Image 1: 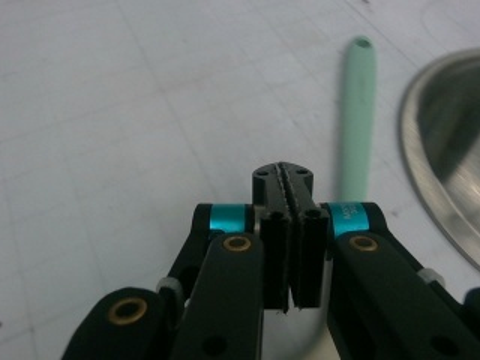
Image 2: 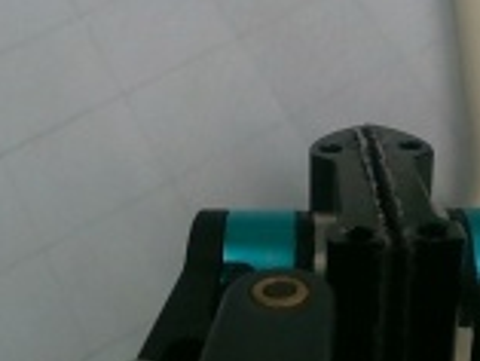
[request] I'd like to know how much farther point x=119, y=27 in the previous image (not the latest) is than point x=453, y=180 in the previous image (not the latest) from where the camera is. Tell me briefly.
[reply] It's 4.6 centimetres farther away.
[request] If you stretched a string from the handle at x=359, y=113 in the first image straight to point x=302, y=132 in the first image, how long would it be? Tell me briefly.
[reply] My estimate is 3.1 centimetres.
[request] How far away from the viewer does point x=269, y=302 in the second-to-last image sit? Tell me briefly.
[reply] Roughly 7.9 centimetres.
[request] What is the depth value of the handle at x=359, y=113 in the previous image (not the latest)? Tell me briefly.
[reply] I'd say 15.2 centimetres.
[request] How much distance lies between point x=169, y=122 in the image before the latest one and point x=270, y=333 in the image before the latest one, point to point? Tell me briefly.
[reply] It's about 9.5 centimetres.
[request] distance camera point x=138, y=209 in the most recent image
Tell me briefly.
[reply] It's roughly 11.5 centimetres from the lens.
